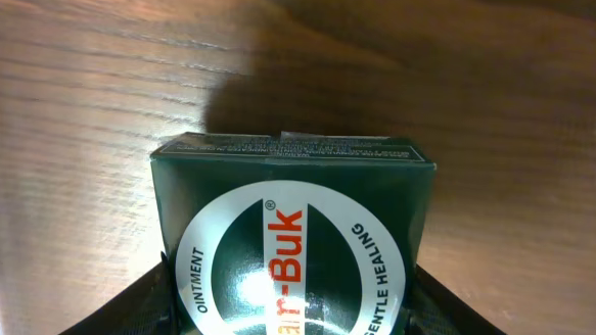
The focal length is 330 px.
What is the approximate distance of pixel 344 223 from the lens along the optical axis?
70 mm

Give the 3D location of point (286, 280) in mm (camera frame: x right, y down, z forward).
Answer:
(-3, 25, 73)

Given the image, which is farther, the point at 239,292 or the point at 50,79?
the point at 50,79

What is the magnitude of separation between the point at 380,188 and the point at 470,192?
57 mm

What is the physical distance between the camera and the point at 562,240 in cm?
11.4

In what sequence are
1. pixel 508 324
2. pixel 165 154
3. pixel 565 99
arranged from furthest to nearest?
pixel 508 324, pixel 565 99, pixel 165 154

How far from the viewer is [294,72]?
0.096 m

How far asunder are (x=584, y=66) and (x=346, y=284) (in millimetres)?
90

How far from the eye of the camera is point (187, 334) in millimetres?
82

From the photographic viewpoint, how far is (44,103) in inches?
4.03

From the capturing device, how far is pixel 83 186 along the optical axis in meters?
0.113

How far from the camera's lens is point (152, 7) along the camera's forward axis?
0.300 ft

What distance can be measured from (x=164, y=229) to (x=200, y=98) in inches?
1.72

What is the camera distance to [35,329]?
138mm

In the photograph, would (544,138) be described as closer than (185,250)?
No

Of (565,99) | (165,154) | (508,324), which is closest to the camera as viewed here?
(165,154)

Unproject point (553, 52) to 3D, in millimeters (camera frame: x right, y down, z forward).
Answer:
(71, -32, 92)

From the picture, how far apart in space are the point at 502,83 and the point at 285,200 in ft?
0.242

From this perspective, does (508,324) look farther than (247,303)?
Yes

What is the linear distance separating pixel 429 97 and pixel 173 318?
9.0cm

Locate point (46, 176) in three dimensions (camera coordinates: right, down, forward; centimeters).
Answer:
(-8.7, 0.3, 11.2)

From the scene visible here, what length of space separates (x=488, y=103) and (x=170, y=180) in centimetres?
9.0

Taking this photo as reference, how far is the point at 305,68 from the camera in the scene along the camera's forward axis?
0.315ft
